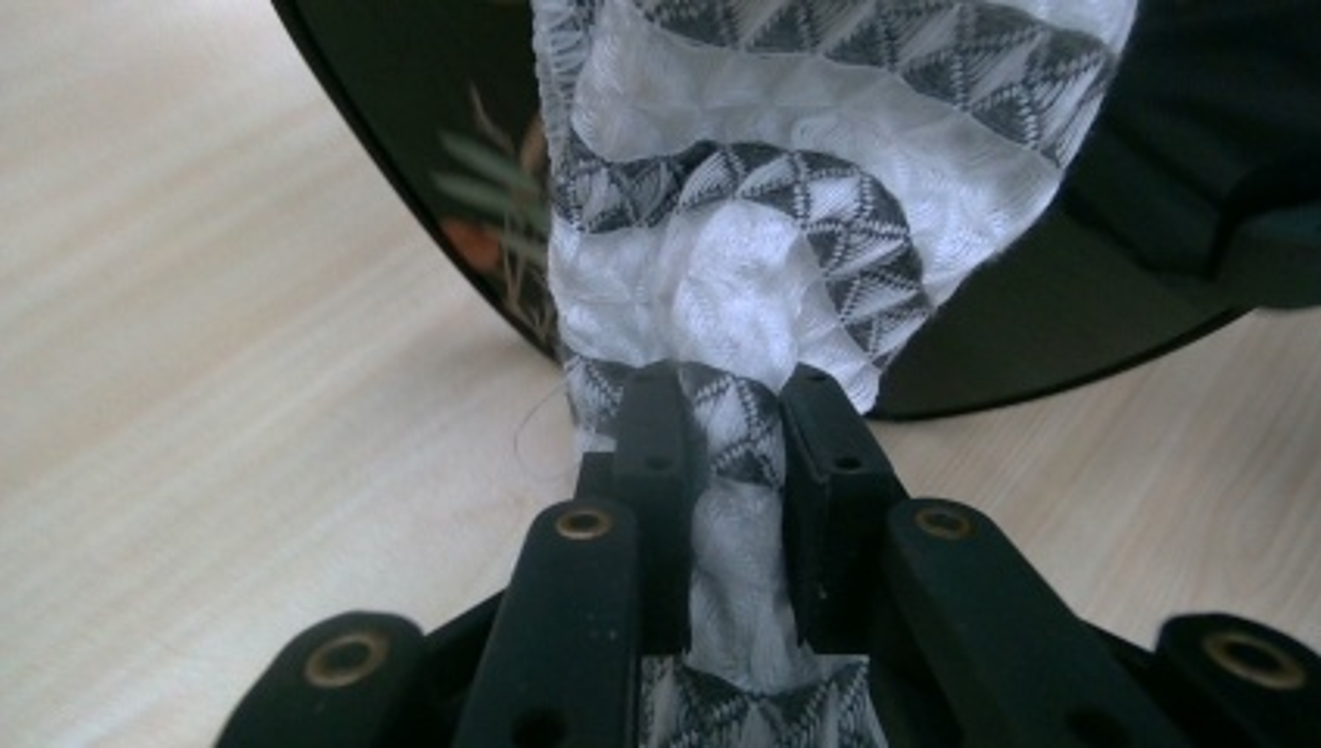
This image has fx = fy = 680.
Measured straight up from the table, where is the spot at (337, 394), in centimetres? Its height is 0.0 centimetres.
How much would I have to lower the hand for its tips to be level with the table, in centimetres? The tips are 7.5 centimetres up.
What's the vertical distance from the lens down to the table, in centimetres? The camera is at 18.1 centimetres.
